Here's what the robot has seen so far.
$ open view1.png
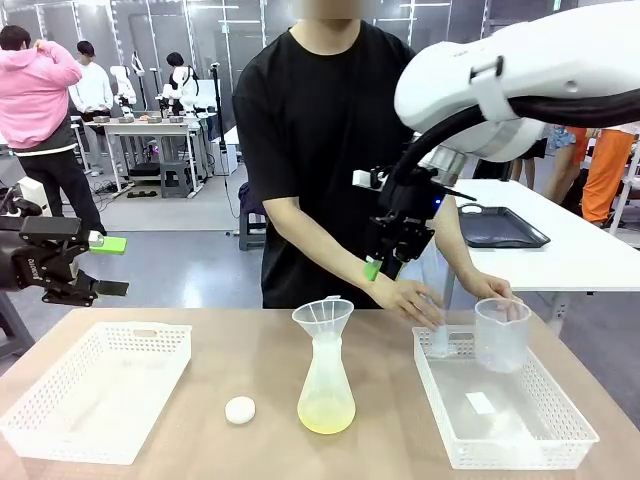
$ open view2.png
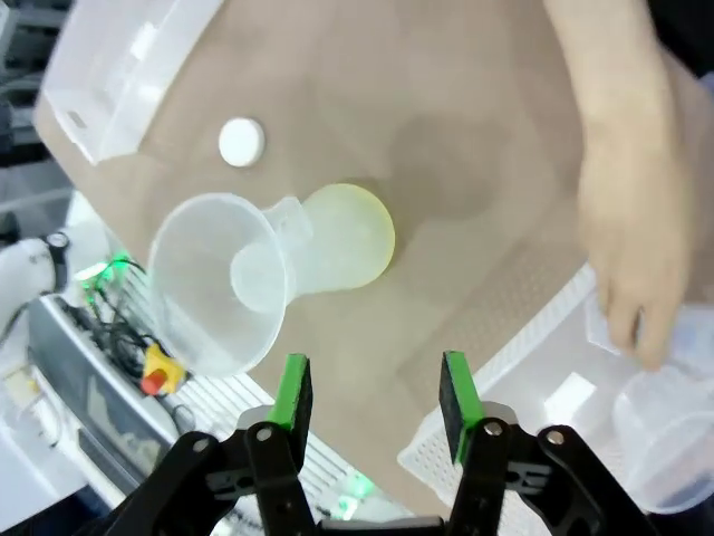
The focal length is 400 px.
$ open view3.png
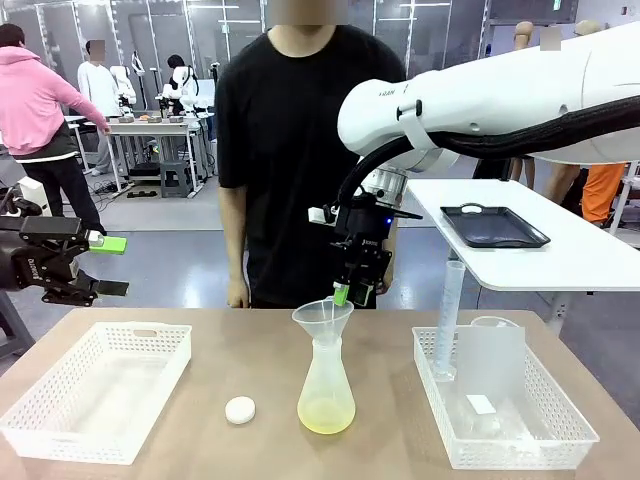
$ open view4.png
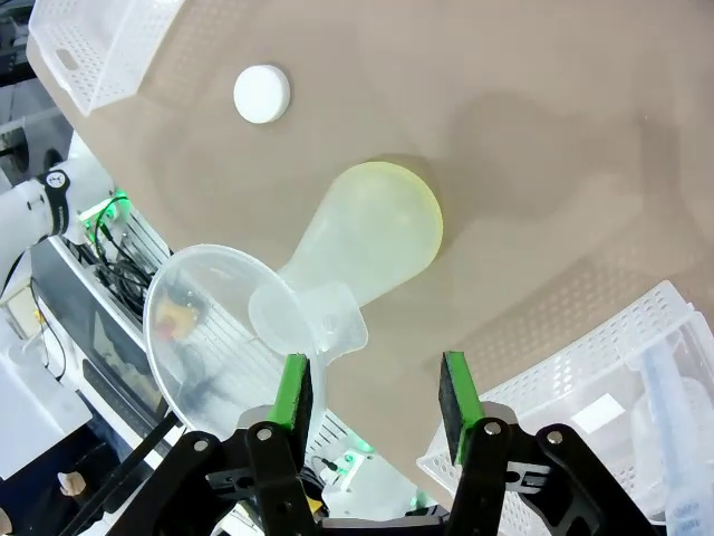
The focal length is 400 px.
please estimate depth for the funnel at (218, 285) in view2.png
9.9 inches.
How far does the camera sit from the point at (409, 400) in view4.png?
16.9 inches.
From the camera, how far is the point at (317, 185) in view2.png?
16.0 inches.
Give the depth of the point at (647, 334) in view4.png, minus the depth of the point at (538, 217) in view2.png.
-4.2 inches.
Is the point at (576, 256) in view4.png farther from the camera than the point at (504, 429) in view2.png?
Yes.
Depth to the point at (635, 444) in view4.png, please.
13.4 inches.
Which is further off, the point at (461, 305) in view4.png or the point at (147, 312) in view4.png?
The point at (461, 305) in view4.png.
